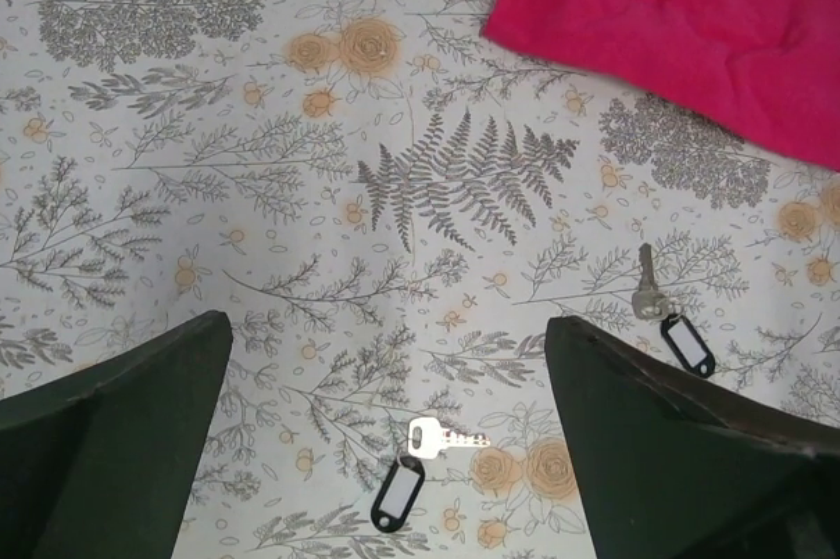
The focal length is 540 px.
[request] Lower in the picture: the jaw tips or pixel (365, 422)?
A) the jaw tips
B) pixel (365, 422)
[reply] B
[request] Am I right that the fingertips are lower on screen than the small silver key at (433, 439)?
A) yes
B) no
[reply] B
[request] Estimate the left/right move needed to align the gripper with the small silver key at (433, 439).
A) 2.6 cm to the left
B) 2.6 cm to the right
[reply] B
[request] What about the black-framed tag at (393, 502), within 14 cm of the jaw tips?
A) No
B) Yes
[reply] A
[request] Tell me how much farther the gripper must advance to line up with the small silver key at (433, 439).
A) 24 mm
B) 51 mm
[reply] B
